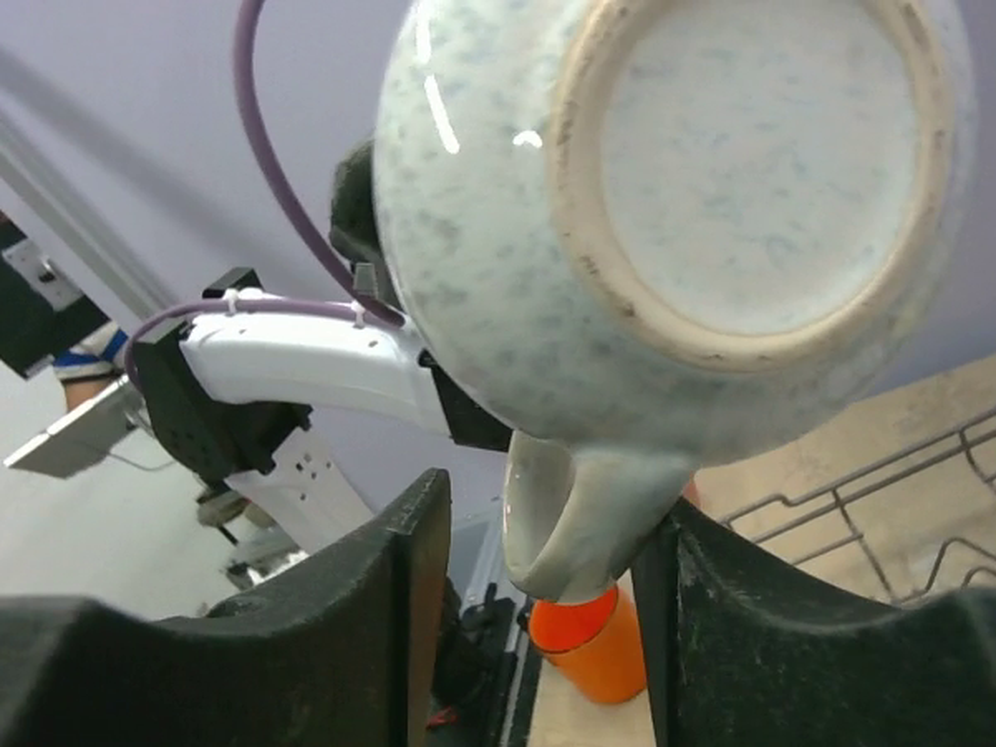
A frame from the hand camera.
<question>how much further forward from the fingertips to the orange mug at column 590, row 641
A rough figure will do.</question>
<answer>0.10 m</answer>
<question>Does the end effector need a leftward or rightward shift to align with the orange mug at column 590, row 641?</question>
<answer>Right</answer>
